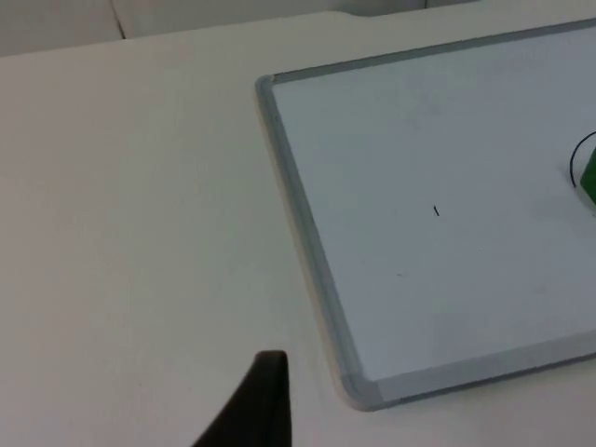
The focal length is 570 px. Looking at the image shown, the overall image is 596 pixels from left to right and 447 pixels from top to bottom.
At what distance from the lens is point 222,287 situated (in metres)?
0.461

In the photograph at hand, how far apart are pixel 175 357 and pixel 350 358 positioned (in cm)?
12.9

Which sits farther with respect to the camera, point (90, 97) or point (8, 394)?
point (90, 97)

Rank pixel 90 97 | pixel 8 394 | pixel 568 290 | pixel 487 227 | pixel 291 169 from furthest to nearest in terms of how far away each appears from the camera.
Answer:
pixel 90 97
pixel 291 169
pixel 487 227
pixel 568 290
pixel 8 394

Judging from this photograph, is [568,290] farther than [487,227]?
No

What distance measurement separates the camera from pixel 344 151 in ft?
1.825

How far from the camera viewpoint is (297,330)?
1.422 ft

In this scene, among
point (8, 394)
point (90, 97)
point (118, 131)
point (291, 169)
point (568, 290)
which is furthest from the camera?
point (90, 97)

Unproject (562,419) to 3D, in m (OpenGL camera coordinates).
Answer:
(0.174, -0.124, -0.384)

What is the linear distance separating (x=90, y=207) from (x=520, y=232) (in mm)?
378

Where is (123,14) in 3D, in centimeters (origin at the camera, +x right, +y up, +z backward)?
(-21.3, 26.2, -68.9)

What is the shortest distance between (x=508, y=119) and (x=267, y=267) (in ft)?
0.966

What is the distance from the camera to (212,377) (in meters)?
0.411

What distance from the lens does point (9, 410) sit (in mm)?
400

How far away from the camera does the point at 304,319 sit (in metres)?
0.439

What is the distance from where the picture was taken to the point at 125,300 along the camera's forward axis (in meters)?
0.456

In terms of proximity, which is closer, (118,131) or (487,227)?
(487,227)

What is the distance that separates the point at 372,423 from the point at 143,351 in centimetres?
17.5

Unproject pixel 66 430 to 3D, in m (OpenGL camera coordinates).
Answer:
(-0.159, -0.133, -0.390)

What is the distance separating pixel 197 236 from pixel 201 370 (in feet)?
0.419

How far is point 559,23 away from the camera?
0.693m

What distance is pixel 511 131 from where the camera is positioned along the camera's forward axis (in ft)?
1.853

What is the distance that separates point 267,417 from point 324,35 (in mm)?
661
